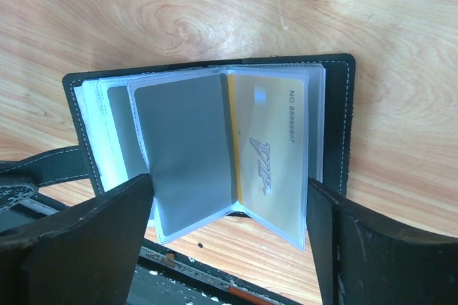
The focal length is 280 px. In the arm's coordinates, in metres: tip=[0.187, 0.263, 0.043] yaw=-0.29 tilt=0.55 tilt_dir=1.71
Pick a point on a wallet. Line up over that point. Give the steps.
Wallet: pixel (193, 123)
Going straight down, the gripper lands at: (232, 172)
Offset right in the image ≈ -0.016 m
Offset up in the image ≈ 0.032 m
Image right, in the arm's axes = (cos(yaw), sin(yaw)) = (cos(-0.29), sin(-0.29)) = (0.958, -0.286)
Image up, in the arm's axes = (-sin(yaw), cos(yaw)) = (0.286, 0.958)
Move = offset right × image right + offset up × image up = -0.016 × (0.958, -0.286) + 0.032 × (0.286, 0.958) = (-0.006, 0.035) m
Goal = tip + move = (0.187, 0.263) + (-0.006, 0.035) = (0.181, 0.298) m
Length of the move = √((-0.006)² + 0.035²) = 0.036 m
Lined up to begin with (within 0.02 m)? 0.036 ≥ 0.02, so no
